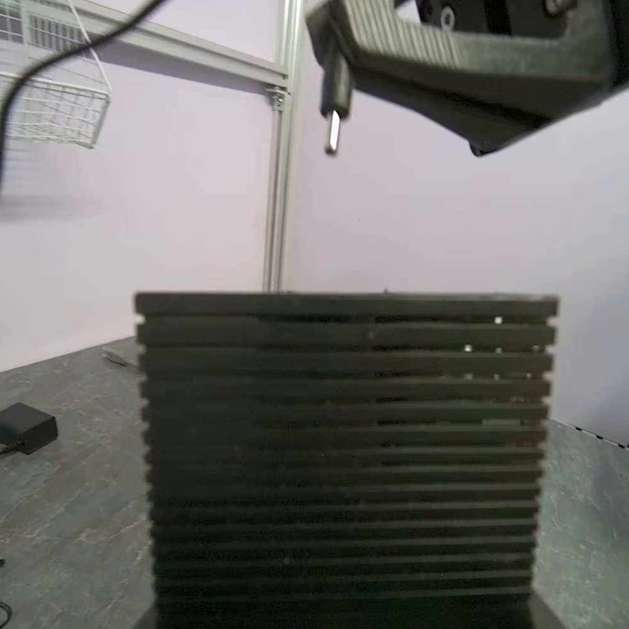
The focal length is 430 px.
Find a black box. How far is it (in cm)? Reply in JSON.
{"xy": [345, 453], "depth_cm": 6.8}
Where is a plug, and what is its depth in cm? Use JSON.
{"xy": [333, 89], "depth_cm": 11.1}
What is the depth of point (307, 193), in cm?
86.5
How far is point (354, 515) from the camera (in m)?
0.069
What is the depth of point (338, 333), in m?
0.066
